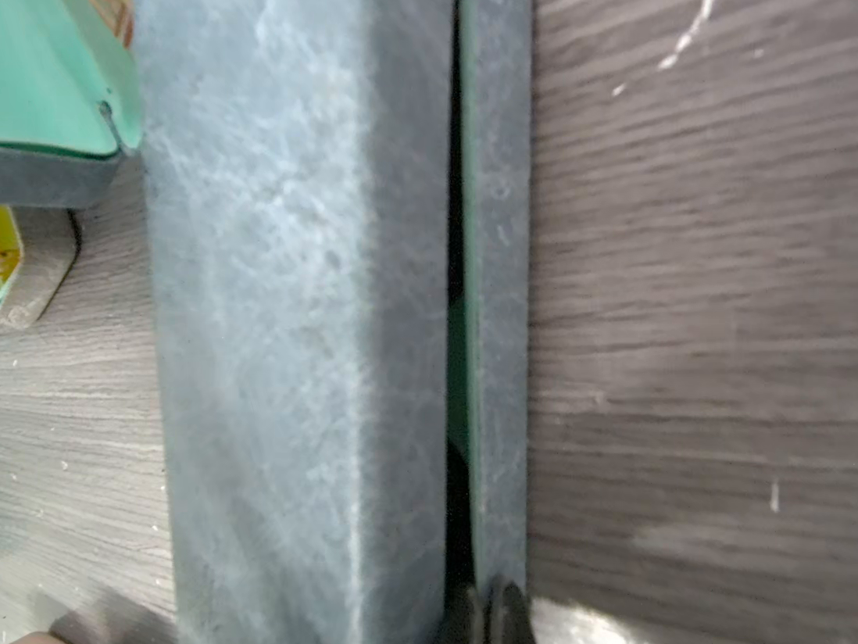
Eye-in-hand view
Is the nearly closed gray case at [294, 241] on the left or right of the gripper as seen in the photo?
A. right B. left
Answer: B
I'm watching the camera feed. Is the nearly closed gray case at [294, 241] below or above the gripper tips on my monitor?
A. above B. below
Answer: A
